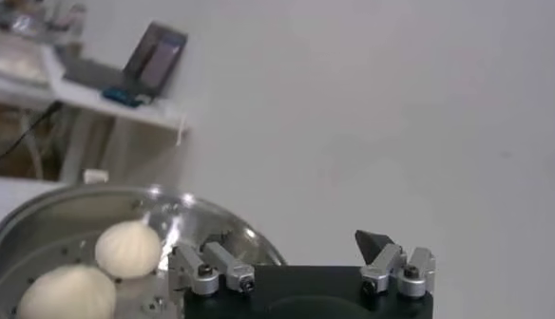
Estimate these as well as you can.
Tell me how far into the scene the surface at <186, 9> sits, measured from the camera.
approx. 109.3 cm

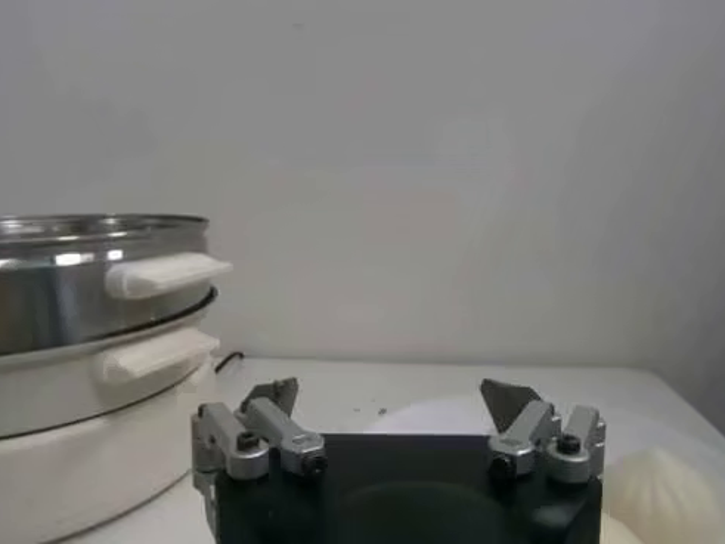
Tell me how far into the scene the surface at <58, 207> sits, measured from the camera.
approx. 72.8 cm

